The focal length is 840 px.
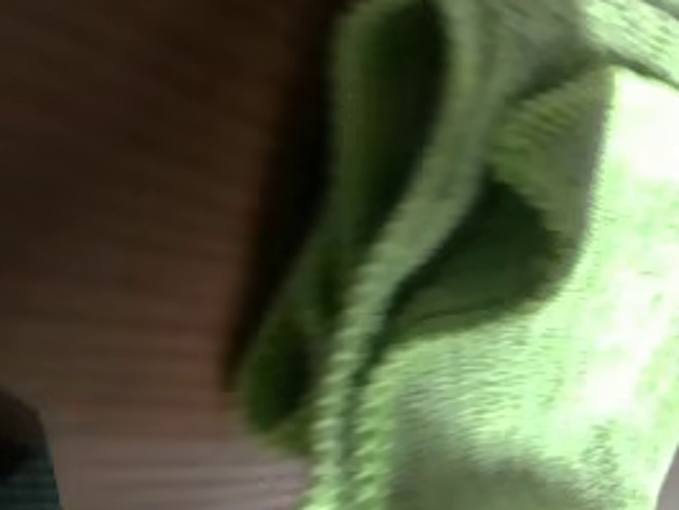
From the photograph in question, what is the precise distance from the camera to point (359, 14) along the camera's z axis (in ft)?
0.33

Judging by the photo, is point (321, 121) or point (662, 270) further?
point (662, 270)

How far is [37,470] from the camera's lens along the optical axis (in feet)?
0.32

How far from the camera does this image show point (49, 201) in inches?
3.65

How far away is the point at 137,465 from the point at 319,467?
1.07 inches

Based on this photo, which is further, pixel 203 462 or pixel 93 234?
pixel 203 462

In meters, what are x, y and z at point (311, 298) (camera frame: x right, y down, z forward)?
(-0.004, 0.006, 0.117)

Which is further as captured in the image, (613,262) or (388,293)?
(613,262)

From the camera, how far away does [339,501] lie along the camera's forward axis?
105 millimetres

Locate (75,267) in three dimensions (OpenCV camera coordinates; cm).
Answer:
(-2.9, 0.1, 9.8)

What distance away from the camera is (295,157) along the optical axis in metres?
0.12

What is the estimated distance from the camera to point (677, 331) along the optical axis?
183 millimetres

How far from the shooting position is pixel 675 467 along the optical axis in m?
0.32

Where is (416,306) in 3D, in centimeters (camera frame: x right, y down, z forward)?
(1.0, 0.6, 10.6)

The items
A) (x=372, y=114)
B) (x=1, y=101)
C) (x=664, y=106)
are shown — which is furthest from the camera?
(x=664, y=106)

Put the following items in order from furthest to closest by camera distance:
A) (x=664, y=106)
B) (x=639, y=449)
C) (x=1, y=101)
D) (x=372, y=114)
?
1. (x=639, y=449)
2. (x=664, y=106)
3. (x=372, y=114)
4. (x=1, y=101)

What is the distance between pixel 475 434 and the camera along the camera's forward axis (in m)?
0.13

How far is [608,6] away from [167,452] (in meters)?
0.09

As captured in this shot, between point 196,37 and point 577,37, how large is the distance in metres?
0.05

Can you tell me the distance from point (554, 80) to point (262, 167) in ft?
0.13

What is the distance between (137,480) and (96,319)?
2.6 centimetres

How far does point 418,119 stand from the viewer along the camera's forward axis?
108 mm
